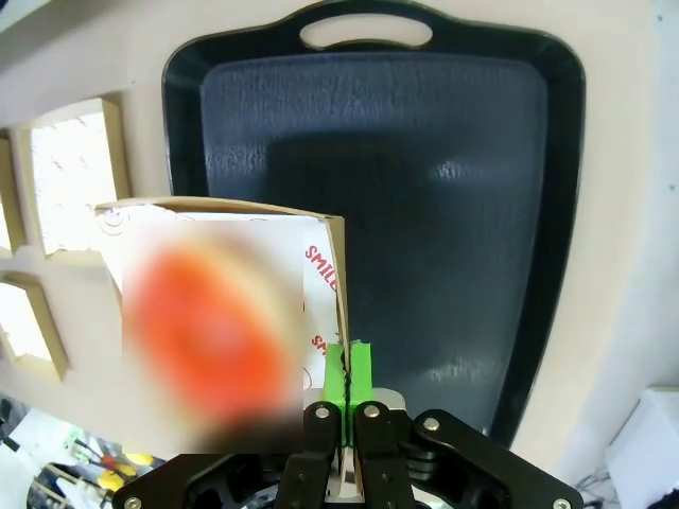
**Question:** What's the distance to the point at x=417, y=413 from the camera position in centimetres?
**Answer:** 33.9 cm

**Question:** What's the distance to the point at x=414, y=333 from the camera position in centimetres?
**Answer:** 30.6 cm

**Question:** What's the distance to the point at x=619, y=279 from the camera position in centimetres?
**Answer:** 26.3 cm

**Question:** What's the distance to the point at x=313, y=416 from the camera position in centimetres?
**Answer:** 10.9 cm

